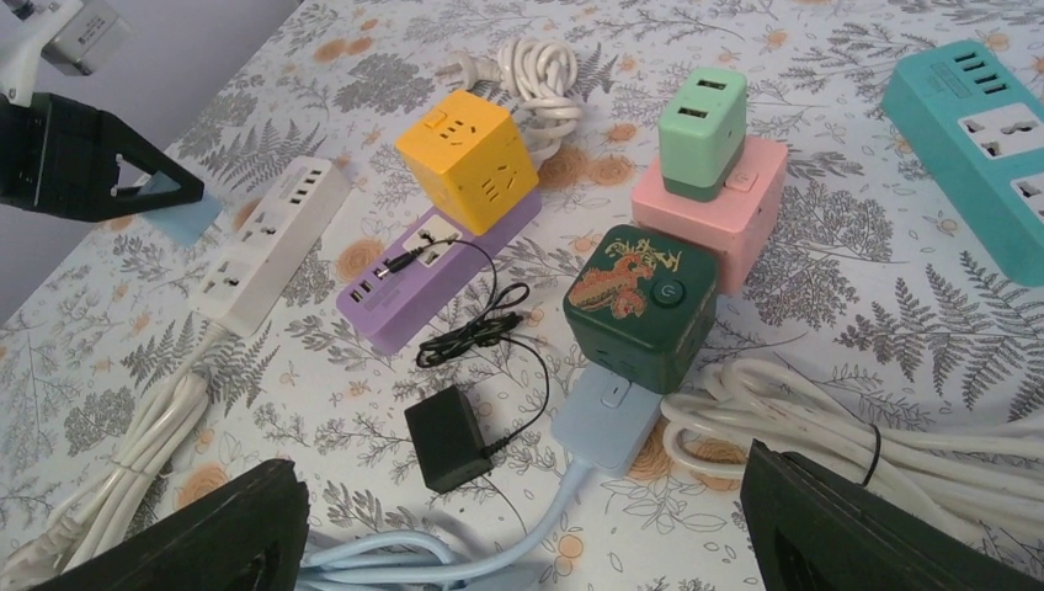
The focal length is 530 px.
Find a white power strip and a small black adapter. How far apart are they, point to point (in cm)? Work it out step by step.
White power strip: at (255, 267), depth ≈ 40.3 cm
Small black adapter: at (454, 461), depth ≈ 28.6 cm
Difference in the image plane ≈ 20.2 cm
Depth difference = 40.3 - 28.6 = 11.7 cm
Distance = sqrt(difference in the image plane^2 + depth difference^2) = sqrt(20.2^2 + 11.7^2) = 23.3 cm
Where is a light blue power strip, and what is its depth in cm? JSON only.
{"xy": [965, 113], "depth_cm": 30.0}
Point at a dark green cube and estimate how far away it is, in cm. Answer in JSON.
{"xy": [639, 302], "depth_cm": 23.5}
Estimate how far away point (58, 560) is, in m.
0.317
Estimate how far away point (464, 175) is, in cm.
31.4
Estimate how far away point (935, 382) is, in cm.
26.4
